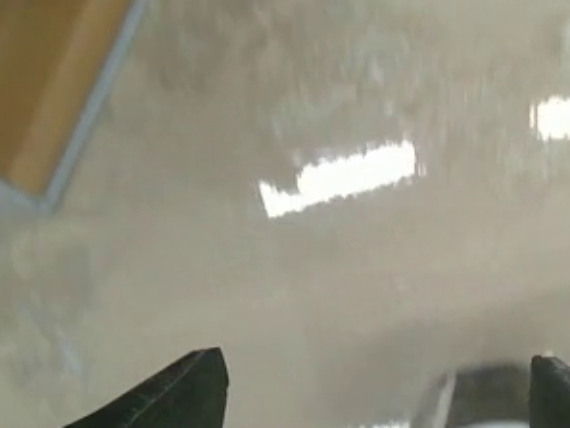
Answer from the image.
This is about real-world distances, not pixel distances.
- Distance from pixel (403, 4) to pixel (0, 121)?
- 225 mm.
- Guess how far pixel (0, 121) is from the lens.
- 433 mm.
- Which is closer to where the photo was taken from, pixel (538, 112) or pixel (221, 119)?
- Pixel (538, 112).
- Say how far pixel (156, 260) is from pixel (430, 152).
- 159 mm.
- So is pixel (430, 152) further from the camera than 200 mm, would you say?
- Yes.
